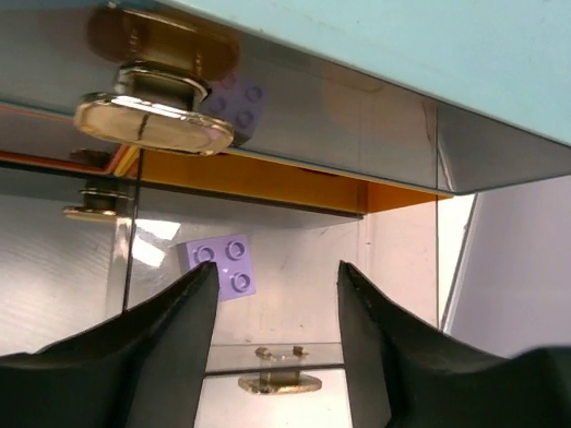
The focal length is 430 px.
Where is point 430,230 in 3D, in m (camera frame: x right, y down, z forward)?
(0.151, 0.018, 0.440)

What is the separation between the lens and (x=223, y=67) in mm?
106

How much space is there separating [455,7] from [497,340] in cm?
39.7

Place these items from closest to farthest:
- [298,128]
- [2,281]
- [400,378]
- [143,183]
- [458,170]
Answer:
[400,378]
[298,128]
[458,170]
[143,183]
[2,281]

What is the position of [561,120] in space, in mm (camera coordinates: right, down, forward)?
(96, -33, 146)

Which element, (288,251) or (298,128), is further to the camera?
(288,251)

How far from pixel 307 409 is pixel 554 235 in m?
0.315

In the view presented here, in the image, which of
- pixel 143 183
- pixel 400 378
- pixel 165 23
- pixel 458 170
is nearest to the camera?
pixel 400 378

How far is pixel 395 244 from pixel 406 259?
2.0 centimetres

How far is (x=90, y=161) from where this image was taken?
7.89 inches

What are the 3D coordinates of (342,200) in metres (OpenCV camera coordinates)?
(0.037, -0.009, 0.280)

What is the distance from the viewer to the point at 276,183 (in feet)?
0.846

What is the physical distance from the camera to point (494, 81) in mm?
132

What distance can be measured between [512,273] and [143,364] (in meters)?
0.471

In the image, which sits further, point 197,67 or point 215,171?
point 215,171

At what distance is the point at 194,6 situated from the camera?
0.084m

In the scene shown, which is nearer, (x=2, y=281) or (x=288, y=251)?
(x=2, y=281)

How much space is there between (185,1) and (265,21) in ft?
0.057

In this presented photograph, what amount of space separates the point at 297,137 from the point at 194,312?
2.87 inches

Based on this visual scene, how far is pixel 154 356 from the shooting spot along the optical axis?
3.19 inches

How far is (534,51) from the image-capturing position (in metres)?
0.145

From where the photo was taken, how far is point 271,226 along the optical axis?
34.5 centimetres

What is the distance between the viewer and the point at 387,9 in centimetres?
11.2
